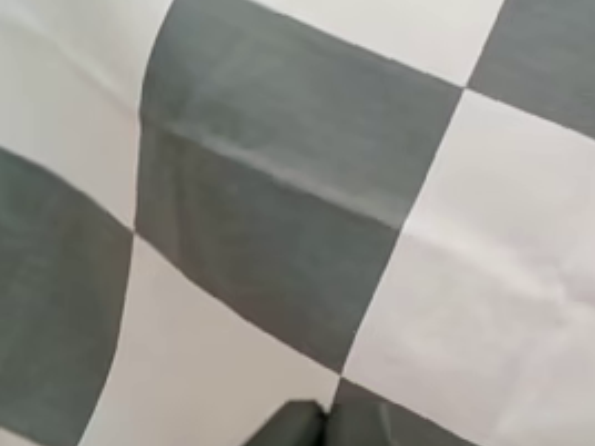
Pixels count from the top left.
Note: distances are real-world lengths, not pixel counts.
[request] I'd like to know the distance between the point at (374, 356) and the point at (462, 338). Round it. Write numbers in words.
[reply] Five centimetres
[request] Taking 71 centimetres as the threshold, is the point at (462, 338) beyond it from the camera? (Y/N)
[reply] N
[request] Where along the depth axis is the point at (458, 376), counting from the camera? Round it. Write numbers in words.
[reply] Forty-one centimetres
